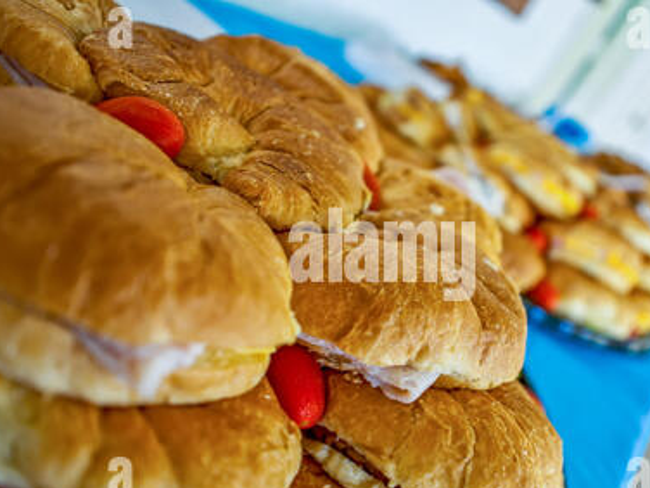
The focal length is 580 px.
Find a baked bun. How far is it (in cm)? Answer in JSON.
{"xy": [235, 125], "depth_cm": 26.7}
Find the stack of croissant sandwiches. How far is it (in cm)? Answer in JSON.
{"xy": [545, 203], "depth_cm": 54.4}
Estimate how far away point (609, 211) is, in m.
0.584
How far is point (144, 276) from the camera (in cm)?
17.9
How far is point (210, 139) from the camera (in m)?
0.255
